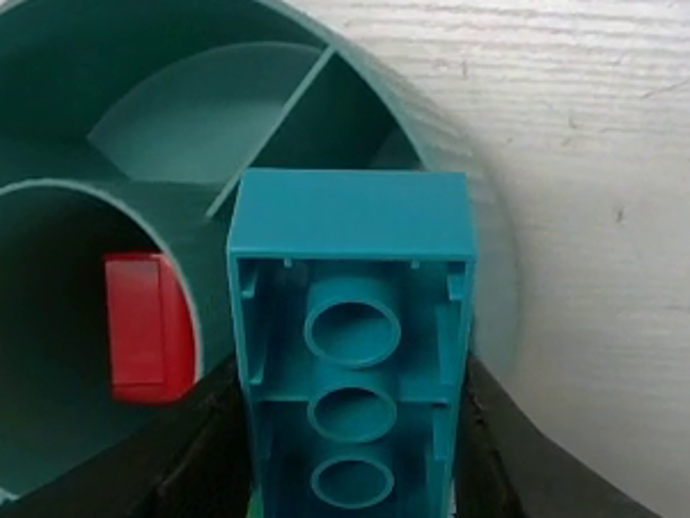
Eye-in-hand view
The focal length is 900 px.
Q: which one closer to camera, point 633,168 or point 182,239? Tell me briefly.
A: The nearer to the camera, of point 633,168 and point 182,239, is point 182,239.
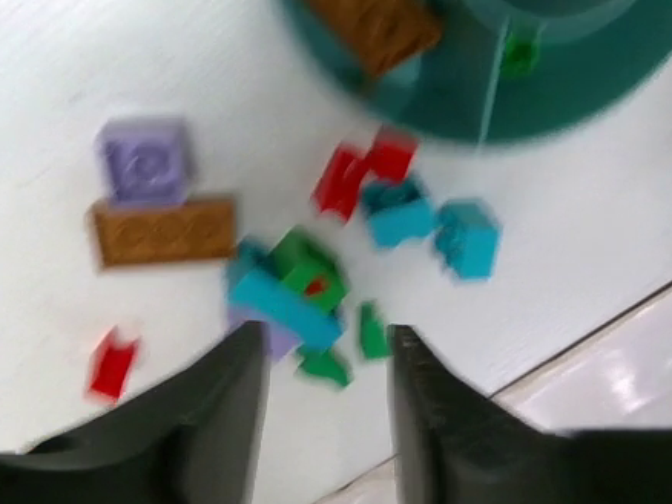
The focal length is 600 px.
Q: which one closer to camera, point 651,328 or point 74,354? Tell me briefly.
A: The nearer to the camera, of point 651,328 and point 74,354, is point 74,354.
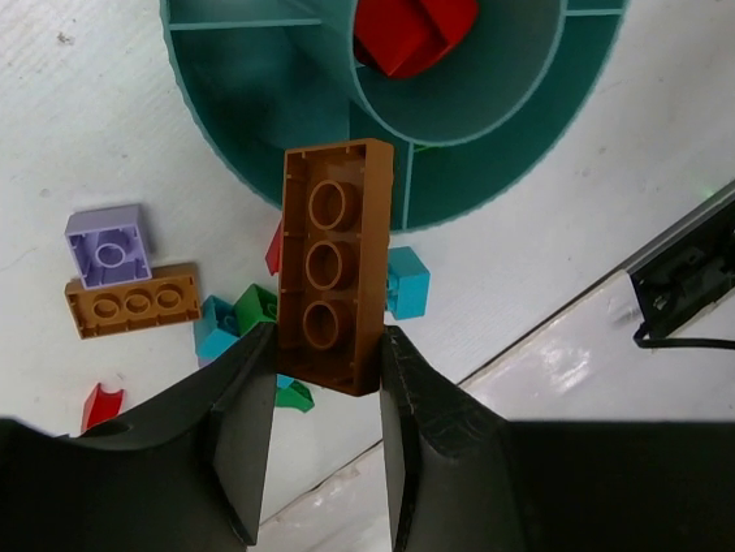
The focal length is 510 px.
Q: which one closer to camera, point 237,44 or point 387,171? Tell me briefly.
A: The nearer to the camera, of point 237,44 and point 387,171, is point 387,171.
